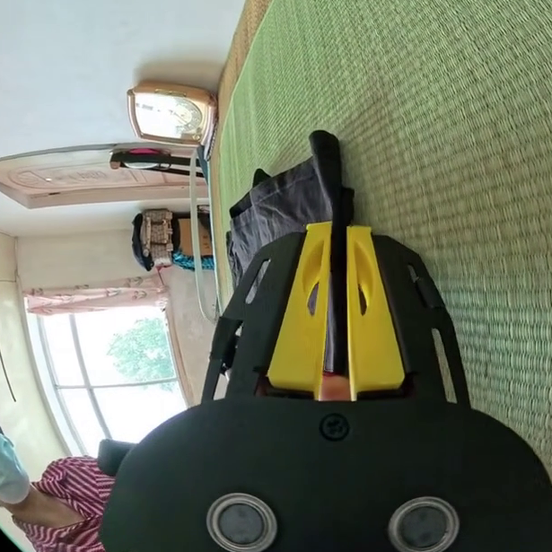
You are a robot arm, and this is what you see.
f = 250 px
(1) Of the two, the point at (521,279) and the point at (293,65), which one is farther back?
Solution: Comparing how far the point at (521,279) and the point at (293,65) are from the camera, the farther is the point at (293,65).
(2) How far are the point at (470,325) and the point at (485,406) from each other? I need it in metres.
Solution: In the real scene, the point at (470,325) and the point at (485,406) are separated by 0.042 m, point to point.
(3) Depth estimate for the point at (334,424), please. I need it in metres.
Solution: The camera's distance to the point at (334,424) comes out to 0.052 m.
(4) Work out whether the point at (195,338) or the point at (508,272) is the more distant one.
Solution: Checking the point at (195,338) against the point at (508,272), the farther from the camera turns out to be the point at (195,338).
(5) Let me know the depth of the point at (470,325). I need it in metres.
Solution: In this image, the depth of the point at (470,325) is roughly 0.088 m.
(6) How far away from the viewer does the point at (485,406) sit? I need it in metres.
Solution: From where the picture was taken, the point at (485,406) is about 0.082 m away.
